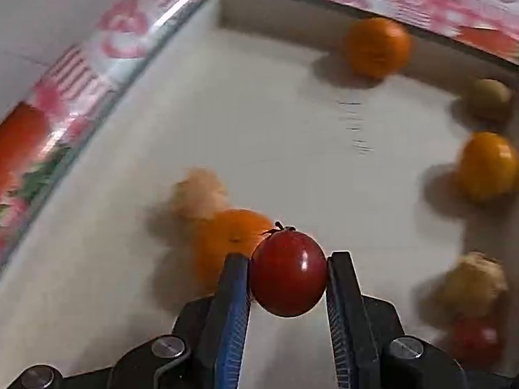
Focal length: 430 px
Along a one-metre shelf, which could you line up more of, end to end: the small red tomato at (x=286, y=264) or the large orange at (x=375, y=47)?
The small red tomato.
If the large orange at (x=375, y=47) were pushed sideways until it fit snugly against the kiwi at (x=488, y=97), which way would it travel in the photo, right or left?
Right.
If the large orange at (x=375, y=47) and the small red tomato at (x=286, y=264) were moved into a crowded drawer, which would need the smaller clear patch, the large orange at (x=375, y=47) or the small red tomato at (x=286, y=264)?
The small red tomato.
Coming at the small red tomato at (x=286, y=264) from the side opposite the large orange at (x=375, y=47): is that the right or left in the camera image?
Left.
Does a tool sliding straight from the kiwi to the small red tomato at (x=286, y=264) move toward the image's right edge?
No.
